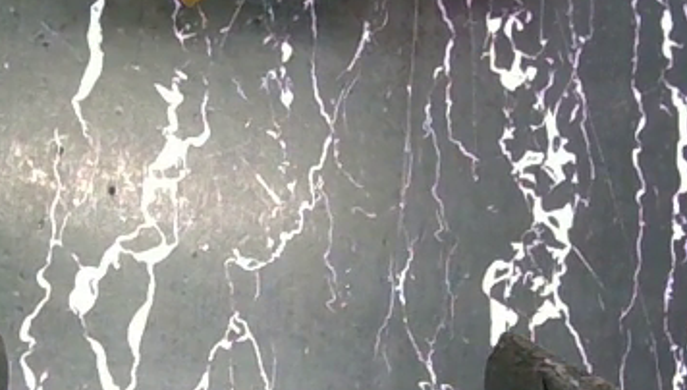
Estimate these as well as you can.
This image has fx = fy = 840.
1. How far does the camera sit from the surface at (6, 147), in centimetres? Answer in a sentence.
The camera is separated from the surface at (6, 147) by 33.7 centimetres.
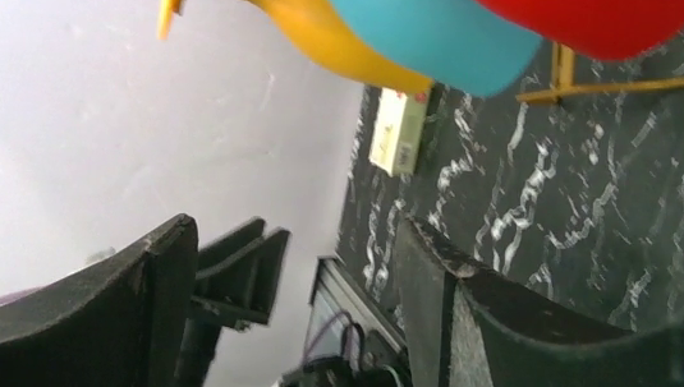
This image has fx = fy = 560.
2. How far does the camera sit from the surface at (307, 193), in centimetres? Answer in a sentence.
The camera is separated from the surface at (307, 193) by 89.4 centimetres.
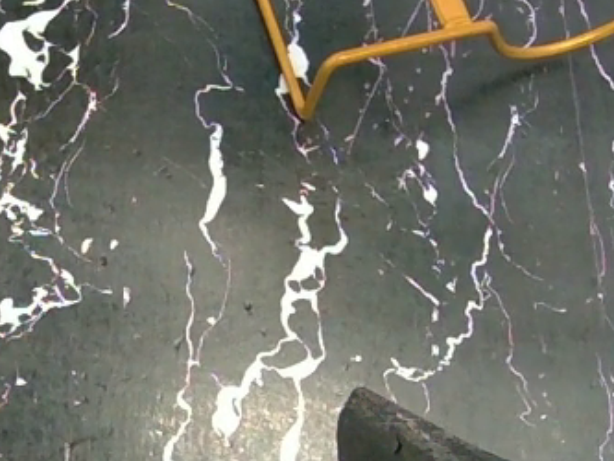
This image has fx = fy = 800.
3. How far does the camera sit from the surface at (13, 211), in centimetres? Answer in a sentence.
The camera is separated from the surface at (13, 211) by 33.2 centimetres.
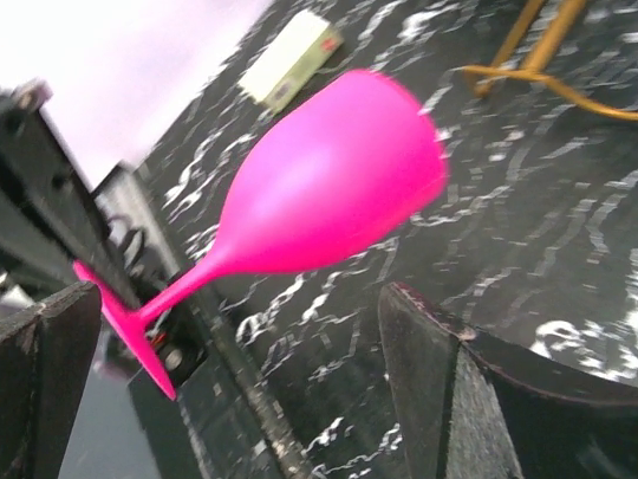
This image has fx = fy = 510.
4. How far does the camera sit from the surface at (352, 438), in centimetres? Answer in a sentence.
The camera is separated from the surface at (352, 438) by 40.6 centimetres.
